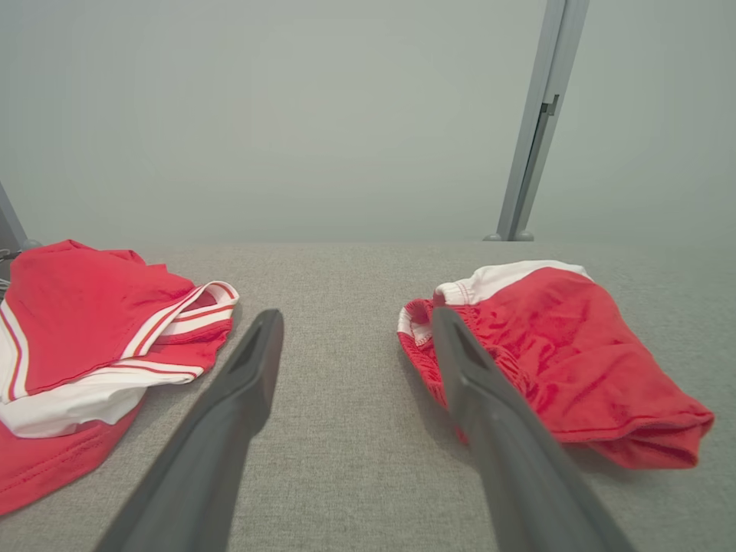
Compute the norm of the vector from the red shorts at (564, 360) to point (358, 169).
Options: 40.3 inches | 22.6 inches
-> 22.6 inches
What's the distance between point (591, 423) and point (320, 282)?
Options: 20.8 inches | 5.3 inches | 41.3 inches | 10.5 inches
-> 10.5 inches
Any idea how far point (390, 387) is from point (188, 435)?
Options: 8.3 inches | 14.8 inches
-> 8.3 inches
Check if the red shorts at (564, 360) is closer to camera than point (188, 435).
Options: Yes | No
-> No
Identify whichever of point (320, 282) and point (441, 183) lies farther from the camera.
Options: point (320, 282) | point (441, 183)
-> point (441, 183)
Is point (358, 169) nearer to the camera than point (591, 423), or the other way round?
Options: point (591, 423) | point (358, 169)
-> point (591, 423)
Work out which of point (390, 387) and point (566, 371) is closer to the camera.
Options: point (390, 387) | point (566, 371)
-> point (566, 371)
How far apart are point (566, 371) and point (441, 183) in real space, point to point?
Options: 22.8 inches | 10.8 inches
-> 22.8 inches
